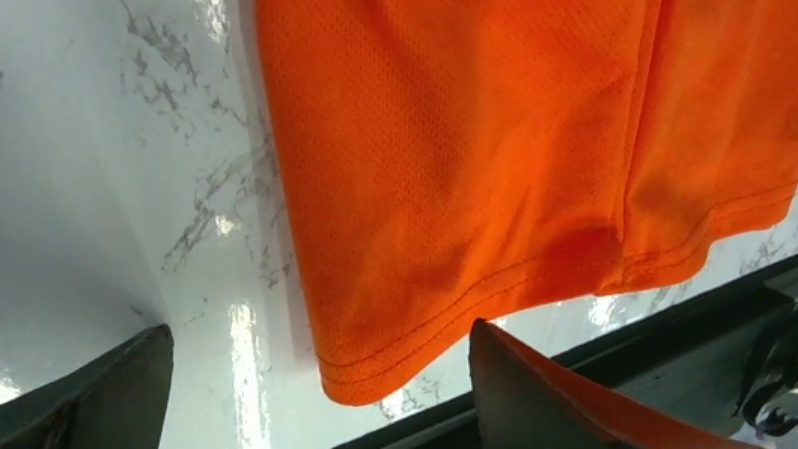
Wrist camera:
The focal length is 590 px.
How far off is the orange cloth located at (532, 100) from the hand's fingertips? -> Something like 0.088 m.
